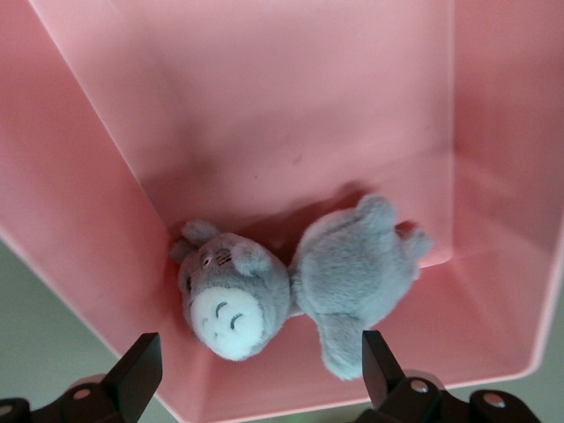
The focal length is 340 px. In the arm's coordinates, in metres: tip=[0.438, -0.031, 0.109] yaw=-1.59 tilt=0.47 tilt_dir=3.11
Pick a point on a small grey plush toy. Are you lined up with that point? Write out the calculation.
Small grey plush toy: pixel (353, 268)
Where the gripper would land: (268, 210)
Gap right in the picture ~ 0.054 m
Gap up in the picture ~ -0.002 m
Picture right, in the arm's axes = (cos(yaw), sin(yaw)) = (cos(-1.59), sin(-1.59)) = (-0.019, -1.000)
Picture up, in the arm's axes = (-sin(yaw), cos(yaw)) = (1.000, -0.019)
Move = gap right * picture right + gap up * picture up = 0.054 * (-0.019, -1.000) + (-0.002) * (1.000, -0.019) = (-0.003, -0.054) m
Goal = tip + move = (0.438, -0.031) + (-0.003, -0.054) = (0.435, -0.085) m
Distance to move = sqrt((-0.003)**2 + (-0.054)**2) = 0.054 m
Lined up (within 0.02 m)? 0.054 >= 0.02, so no
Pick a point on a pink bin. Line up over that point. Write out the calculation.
Pink bin: pixel (249, 116)
Where the gripper would land: (268, 210)
Gap right in the picture ~ -0.009 m
Gap up in the picture ~ 0.072 m
Picture right, in the arm's axes = (cos(yaw), sin(yaw)) = (cos(-1.59), sin(-1.59)) = (-0.019, -1.000)
Picture up, in the arm's axes = (-sin(yaw), cos(yaw)) = (1.000, -0.019)
Move = gap right * picture right + gap up * picture up = -0.009 * (-0.019, -1.000) + 0.072 * (1.000, -0.019) = (0.072, 0.008) m
Goal = tip + move = (0.438, -0.031) + (0.072, 0.008) = (0.510, -0.023) m
Distance to move = sqrt(0.072**2 + 0.008**2) = 0.072 m
Lined up already (within 0.02 m)? 0.072 >= 0.02, so no
